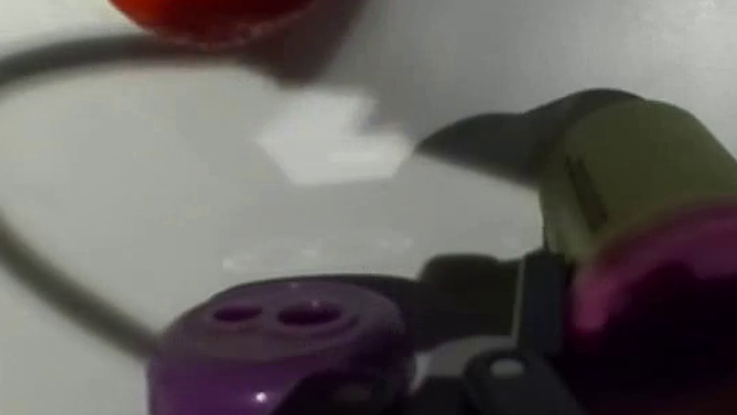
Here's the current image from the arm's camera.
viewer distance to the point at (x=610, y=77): 19.0 centimeters.
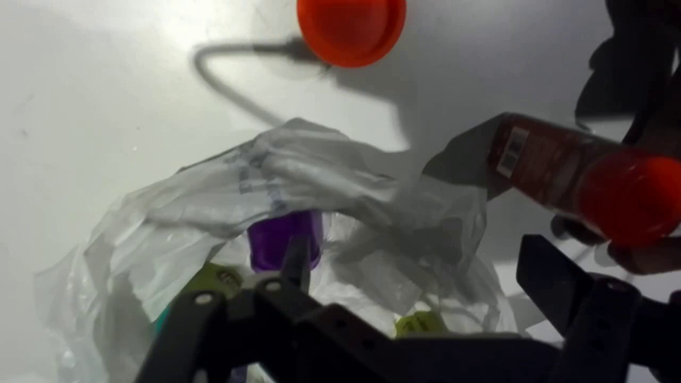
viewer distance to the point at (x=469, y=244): 19.3 centimeters.
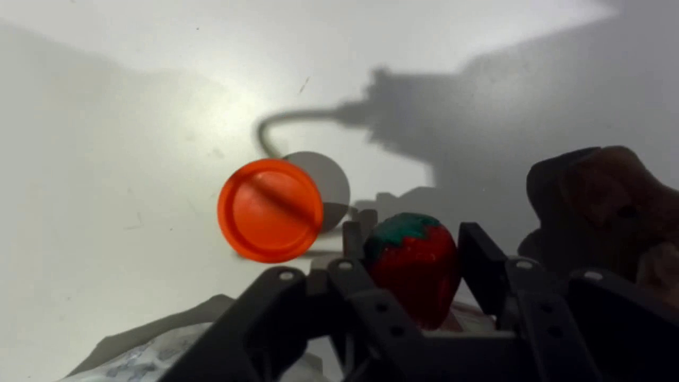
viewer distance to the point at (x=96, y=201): 24.0 centimeters.
